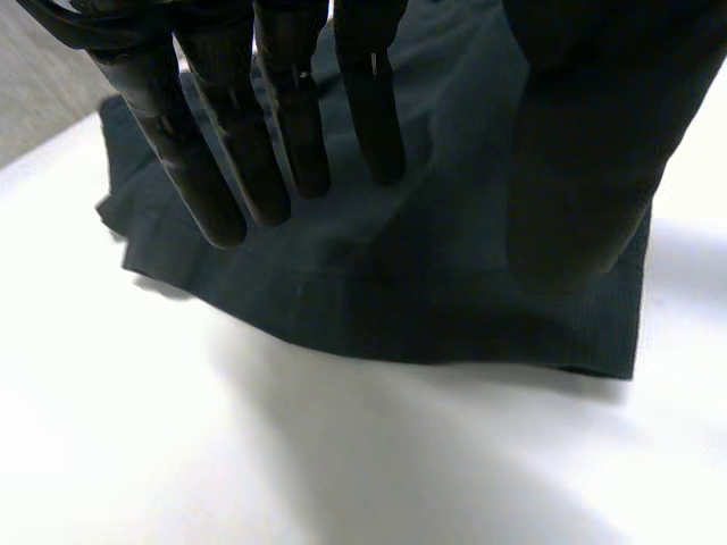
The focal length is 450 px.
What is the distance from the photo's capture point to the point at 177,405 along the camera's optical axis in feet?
0.70

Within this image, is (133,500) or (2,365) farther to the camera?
(2,365)

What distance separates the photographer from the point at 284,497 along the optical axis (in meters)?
0.17

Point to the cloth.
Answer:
(375, 285)

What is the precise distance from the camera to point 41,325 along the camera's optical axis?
0.930 ft

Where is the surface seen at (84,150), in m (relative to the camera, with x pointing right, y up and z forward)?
(-0.344, 0.155, 0.543)

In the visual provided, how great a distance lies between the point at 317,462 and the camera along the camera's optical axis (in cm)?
17.9

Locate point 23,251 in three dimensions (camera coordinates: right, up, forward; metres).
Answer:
(-0.288, 0.021, 0.373)

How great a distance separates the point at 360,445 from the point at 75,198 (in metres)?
0.40

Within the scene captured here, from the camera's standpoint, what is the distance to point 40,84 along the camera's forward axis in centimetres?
64.3

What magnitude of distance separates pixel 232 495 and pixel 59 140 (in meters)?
0.66

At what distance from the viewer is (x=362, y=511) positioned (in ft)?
0.53

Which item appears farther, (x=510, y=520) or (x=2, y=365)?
(x=2, y=365)

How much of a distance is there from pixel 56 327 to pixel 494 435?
267 millimetres

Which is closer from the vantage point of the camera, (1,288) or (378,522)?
(378,522)

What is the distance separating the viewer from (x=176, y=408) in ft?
0.70

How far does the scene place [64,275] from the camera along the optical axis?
0.32 meters

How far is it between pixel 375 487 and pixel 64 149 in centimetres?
62.7
